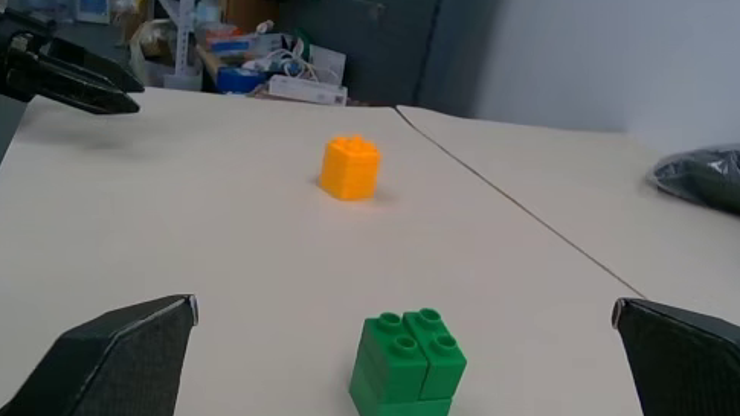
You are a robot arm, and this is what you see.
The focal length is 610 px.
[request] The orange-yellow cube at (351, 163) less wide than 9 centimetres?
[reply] yes
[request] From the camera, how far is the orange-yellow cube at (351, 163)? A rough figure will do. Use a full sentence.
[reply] The orange-yellow cube at (351, 163) sits 44 centimetres from the camera.
